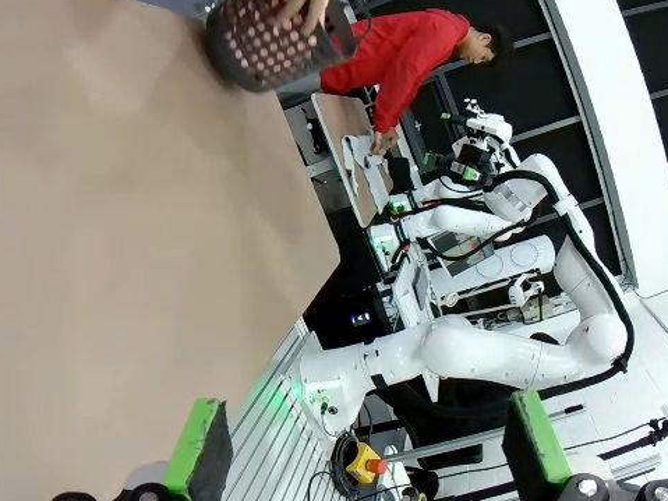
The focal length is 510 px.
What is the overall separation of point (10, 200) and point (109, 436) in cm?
22.9

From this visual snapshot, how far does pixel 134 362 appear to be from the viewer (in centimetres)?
47.8

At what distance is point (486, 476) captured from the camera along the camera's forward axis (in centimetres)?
277.0

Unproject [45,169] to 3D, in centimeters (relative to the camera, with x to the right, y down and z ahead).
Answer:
(-28.2, -8.0, 43.6)

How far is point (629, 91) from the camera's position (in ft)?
11.272

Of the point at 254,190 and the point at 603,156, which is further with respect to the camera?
the point at 603,156

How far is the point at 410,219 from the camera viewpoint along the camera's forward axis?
2.218 m

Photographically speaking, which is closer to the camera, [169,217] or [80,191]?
[80,191]

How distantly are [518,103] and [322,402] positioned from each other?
11.834ft

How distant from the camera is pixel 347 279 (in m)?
2.197

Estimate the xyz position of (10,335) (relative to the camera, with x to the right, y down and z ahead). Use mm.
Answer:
(-262, 66, 347)

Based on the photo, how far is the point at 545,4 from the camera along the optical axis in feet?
11.598

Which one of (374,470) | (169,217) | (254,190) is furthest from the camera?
(374,470)

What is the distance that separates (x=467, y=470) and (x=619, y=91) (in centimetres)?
308.3

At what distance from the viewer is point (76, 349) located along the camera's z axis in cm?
41.2

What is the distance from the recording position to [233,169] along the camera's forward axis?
83.7cm

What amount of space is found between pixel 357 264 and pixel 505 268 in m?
1.429

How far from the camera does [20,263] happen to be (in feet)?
1.245

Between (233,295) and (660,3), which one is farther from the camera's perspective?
(660,3)

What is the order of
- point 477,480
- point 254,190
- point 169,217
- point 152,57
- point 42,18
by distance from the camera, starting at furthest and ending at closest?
point 477,480
point 254,190
point 152,57
point 169,217
point 42,18

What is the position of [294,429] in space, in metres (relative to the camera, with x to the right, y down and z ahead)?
(-0.086, 0.375, 1.022)

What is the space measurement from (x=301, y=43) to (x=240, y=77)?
5.17 inches

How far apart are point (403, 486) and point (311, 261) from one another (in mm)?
672
